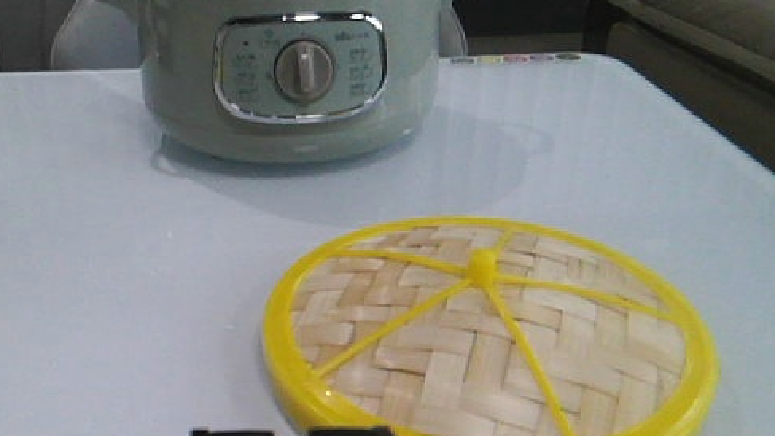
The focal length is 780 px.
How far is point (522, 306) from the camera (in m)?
0.37
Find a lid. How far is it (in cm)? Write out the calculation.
Pixel: (537, 369)
Edges: (265, 330), (712, 394)
Span in pixels = sqrt((712 - 265)^2 + (394 - 330)^2) = 452 px
True span: about 20.4 cm
Distance = focal length * true span / span in pixels = 780 * 20.4 / 452 = 35.2 cm
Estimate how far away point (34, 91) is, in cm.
78.7
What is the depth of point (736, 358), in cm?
39.8
